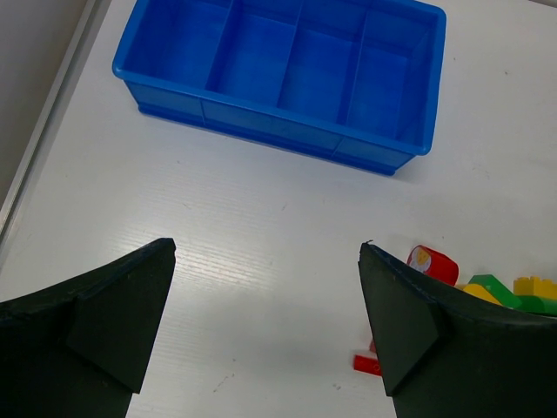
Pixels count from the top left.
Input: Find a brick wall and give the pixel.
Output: I don't see the brick wall anywhere in the frame.
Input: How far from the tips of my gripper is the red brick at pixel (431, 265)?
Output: 0.27 m
